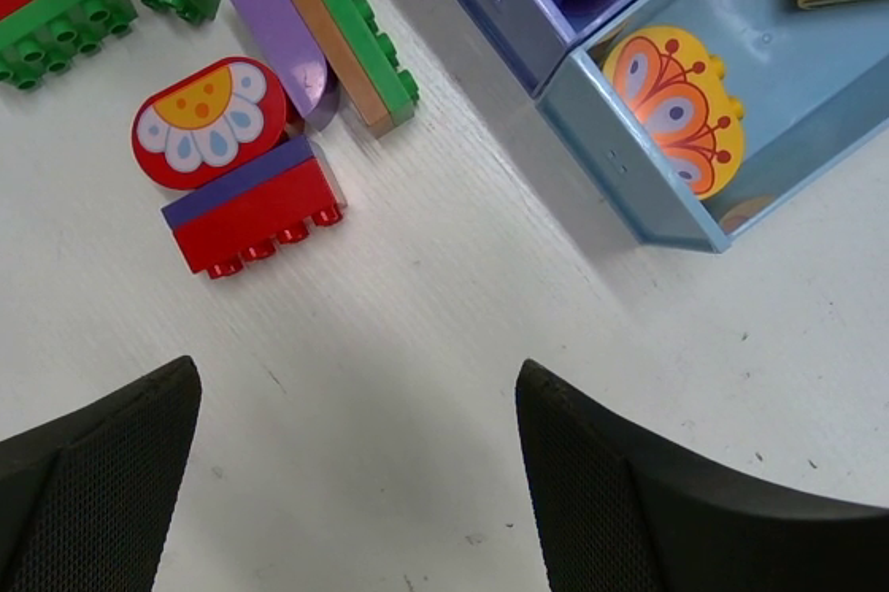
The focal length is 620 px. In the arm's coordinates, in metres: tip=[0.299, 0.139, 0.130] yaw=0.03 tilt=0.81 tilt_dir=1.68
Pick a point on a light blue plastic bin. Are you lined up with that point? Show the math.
Light blue plastic bin: pixel (805, 69)
Going straight down, the gripper lands at: (391, 320)
Error right in the picture: about 0.162 m
Error up in the picture: about 0.102 m
Picture right, in the arm's axes = (cos(yaw), sin(yaw)) = (cos(0.03), sin(0.03)) = (1.000, 0.030)
Picture up, in the arm's axes = (-sin(yaw), cos(yaw)) = (-0.030, 1.000)
Move = error right * picture right + error up * picture up = 0.162 * (1.000, 0.030) + 0.102 * (-0.030, 1.000) = (0.159, 0.107) m
New position = tip + move = (0.299, 0.139) + (0.159, 0.107) = (0.458, 0.246) m
Length of the move = sqrt(0.159^2 + 0.107^2) = 0.192 m
Lined up (within 0.02 m)? 0.192 >= 0.02, so no
